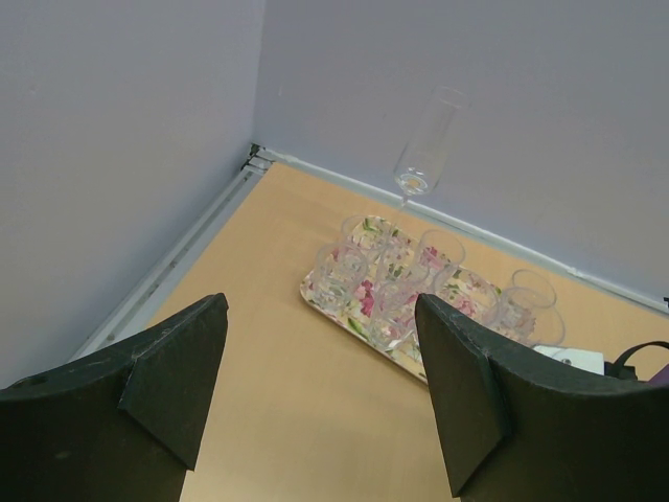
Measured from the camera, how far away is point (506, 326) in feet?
1.88

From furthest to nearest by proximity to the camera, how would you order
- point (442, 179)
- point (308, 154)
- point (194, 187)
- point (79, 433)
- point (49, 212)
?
1. point (308, 154)
2. point (442, 179)
3. point (194, 187)
4. point (49, 212)
5. point (79, 433)

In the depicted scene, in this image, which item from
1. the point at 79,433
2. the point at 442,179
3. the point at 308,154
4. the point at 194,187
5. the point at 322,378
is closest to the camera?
the point at 79,433

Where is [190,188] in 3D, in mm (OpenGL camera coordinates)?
(-209, 97, -580)

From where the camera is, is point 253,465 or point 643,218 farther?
point 643,218

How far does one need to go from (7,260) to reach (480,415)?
0.38m

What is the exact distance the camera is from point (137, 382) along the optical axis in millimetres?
84

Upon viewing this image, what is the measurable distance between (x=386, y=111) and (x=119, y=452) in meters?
0.62

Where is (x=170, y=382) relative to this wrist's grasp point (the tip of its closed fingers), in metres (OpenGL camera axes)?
(-0.035, -0.015, 0.049)

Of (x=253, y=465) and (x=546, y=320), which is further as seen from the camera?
(x=546, y=320)

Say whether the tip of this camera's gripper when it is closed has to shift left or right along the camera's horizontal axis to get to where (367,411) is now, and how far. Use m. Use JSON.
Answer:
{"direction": "right", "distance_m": 0.039}

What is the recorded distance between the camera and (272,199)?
0.64 metres

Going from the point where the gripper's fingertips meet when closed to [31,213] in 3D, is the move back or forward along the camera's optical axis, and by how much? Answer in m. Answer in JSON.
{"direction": "forward", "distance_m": 0.180}

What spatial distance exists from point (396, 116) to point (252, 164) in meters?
0.26

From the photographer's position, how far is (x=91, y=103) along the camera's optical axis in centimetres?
34.4

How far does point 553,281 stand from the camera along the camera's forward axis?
67.2 cm

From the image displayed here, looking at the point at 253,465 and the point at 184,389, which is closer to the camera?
the point at 184,389

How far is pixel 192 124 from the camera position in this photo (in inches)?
20.37

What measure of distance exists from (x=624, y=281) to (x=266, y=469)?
2.209 feet

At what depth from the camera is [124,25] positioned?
1.135 ft

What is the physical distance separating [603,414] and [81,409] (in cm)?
7.6

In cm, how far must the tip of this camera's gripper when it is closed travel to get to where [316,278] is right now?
39.5

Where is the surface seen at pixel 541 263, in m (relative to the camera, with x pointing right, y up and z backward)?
(0.357, -0.010, -0.710)

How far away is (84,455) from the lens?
0.07 m

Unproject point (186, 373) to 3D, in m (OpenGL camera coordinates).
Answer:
(-0.041, -0.032, -0.111)

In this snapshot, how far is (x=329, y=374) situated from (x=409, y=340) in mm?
116

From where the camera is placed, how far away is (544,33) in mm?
500
